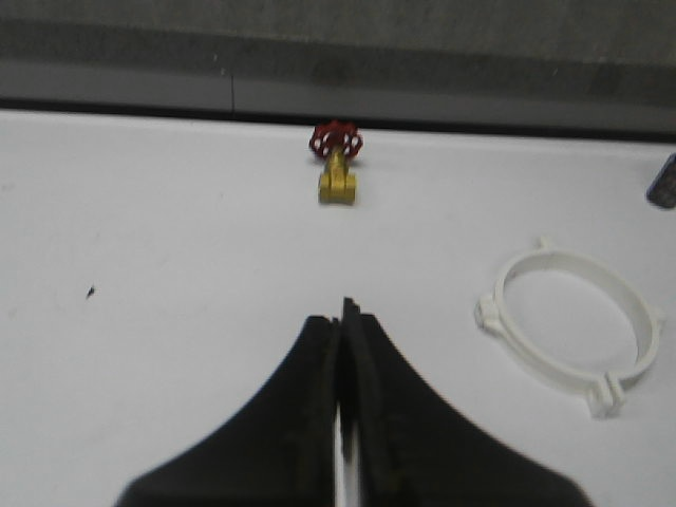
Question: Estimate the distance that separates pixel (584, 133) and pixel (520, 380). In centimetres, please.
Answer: about 35.2cm

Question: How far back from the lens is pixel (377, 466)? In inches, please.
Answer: about 2.6in

